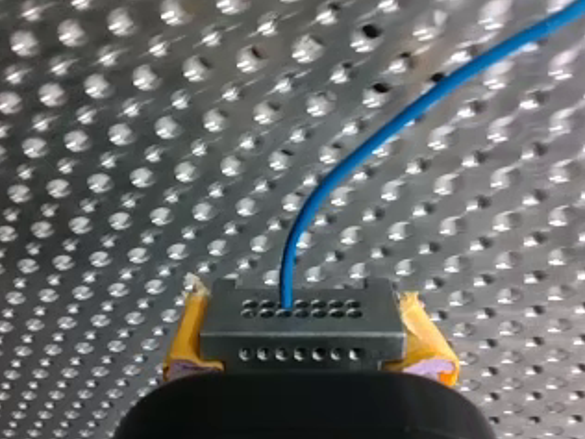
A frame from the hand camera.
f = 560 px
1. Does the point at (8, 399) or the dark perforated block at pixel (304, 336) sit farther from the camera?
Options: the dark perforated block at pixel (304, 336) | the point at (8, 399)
the point at (8, 399)
